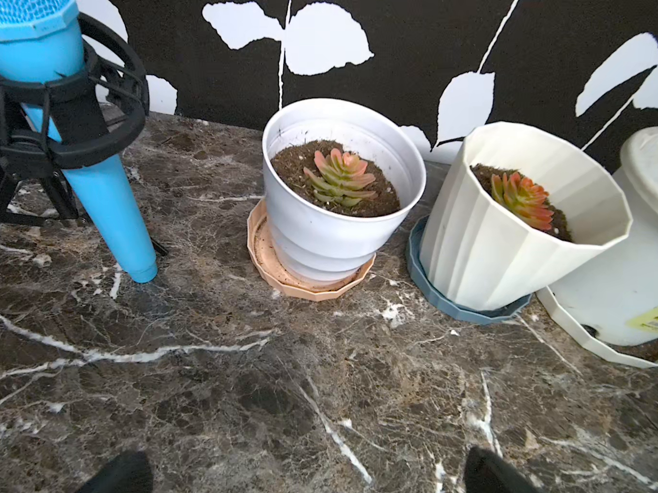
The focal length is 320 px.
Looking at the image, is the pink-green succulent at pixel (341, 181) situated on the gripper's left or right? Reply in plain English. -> To reach the pink-green succulent at pixel (341, 181), the hand has to go right.
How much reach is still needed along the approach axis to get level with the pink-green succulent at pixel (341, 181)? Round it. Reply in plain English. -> The forward distance from the fingertips along the tool axis to the pink-green succulent at pixel (341, 181) is 21 cm.
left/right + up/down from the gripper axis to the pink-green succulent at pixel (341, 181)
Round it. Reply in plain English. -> To center the pink-green succulent at pixel (341, 181) on the tool axis, the gripper moves 3 cm to the right and 4 cm up.
